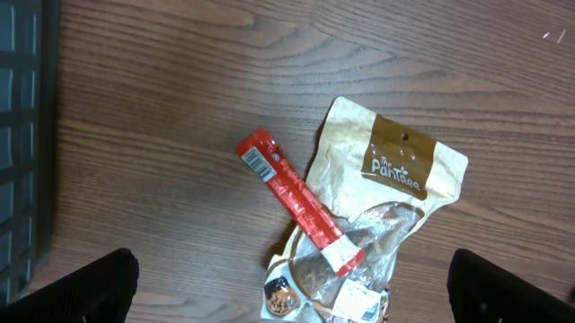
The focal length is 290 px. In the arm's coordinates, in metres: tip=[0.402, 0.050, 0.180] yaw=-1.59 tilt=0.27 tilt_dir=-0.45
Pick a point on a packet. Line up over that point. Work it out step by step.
Packet: at (386, 174)
Going straight down, the gripper lands at: (265, 159)
Gap right in the picture ~ 0.107 m
Gap up in the picture ~ -0.011 m
Picture right, in the arm's axes = (cos(yaw), sin(yaw)) = (cos(-1.59), sin(-1.59)) = (-0.019, -1.000)
Picture up, in the arm's axes = (-sin(yaw), cos(yaw)) = (1.000, -0.019)
Move = gap right * picture right + gap up * picture up = 0.107 * (-0.019, -1.000) + (-0.011) * (1.000, -0.019) = (-0.013, -0.107) m
Target = tip + move = (0.402, 0.050) + (-0.013, -0.107) = (0.389, -0.057) m
Distance to move = sqrt((-0.013)**2 + (-0.107)**2) = 0.108 m
Already lined up (within 0.02 m)? 0.108 >= 0.02, so no
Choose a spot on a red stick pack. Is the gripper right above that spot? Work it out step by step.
Red stick pack: at (258, 151)
Going straight down, the gripper lands at: (265, 159)
Gap right in the picture ~ -0.007 m
Gap up in the picture ~ 0.008 m
Picture right, in the arm's axes = (cos(yaw), sin(yaw)) = (cos(-1.59), sin(-1.59)) = (-0.019, -1.000)
Picture up, in the arm's axes = (-sin(yaw), cos(yaw)) = (1.000, -0.019)
Move = gap right * picture right + gap up * picture up = -0.007 * (-0.019, -1.000) + 0.008 * (1.000, -0.019) = (0.008, 0.007) m
Target = tip + move = (0.402, 0.050) + (0.008, 0.007) = (0.410, 0.057) m
Distance to move = sqrt(0.008**2 + 0.007**2) = 0.011 m
Lined up (within 0.02 m)? 0.011 < 0.02, so yes
